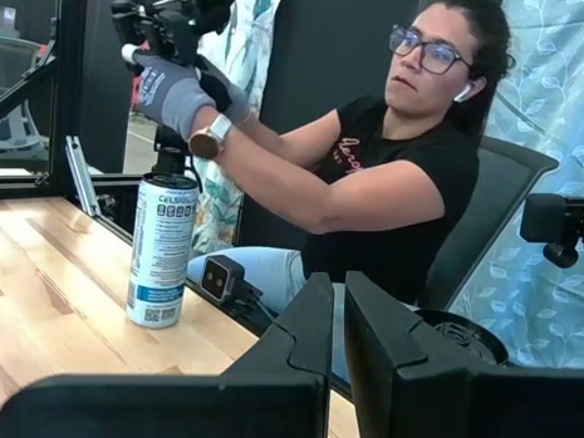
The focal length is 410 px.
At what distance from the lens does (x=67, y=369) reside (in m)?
0.35

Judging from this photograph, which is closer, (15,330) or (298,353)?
(298,353)

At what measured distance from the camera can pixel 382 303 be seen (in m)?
0.08

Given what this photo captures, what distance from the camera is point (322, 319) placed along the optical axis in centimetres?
7.6

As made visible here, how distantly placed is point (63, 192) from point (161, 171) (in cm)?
40.8

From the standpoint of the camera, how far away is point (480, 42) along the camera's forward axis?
1.955 ft

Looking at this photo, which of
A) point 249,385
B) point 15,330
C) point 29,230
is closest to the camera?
point 249,385

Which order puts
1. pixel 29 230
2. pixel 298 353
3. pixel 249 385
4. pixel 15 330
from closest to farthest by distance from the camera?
pixel 249 385
pixel 298 353
pixel 15 330
pixel 29 230

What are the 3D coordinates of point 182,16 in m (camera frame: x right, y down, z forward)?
(-0.109, -0.201, 0.406)

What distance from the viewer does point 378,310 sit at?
0.263 feet

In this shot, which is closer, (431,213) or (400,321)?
(400,321)

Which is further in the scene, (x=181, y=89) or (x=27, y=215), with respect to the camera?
(x=27, y=215)

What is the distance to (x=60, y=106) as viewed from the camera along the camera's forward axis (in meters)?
0.67

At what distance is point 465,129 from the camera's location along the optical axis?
0.67 m

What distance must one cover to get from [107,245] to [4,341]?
23.6cm

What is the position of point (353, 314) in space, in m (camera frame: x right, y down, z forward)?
(0.013, 0.020, 0.085)

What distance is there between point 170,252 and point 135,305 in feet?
0.23

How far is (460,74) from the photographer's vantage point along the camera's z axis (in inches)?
24.20

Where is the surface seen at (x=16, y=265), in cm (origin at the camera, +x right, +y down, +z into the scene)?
(-33.2, 5.6, 49.1)

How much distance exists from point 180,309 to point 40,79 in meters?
0.48

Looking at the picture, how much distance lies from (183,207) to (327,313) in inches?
13.74

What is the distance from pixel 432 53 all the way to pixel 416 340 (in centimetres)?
63.1

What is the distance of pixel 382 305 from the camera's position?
0.08 m
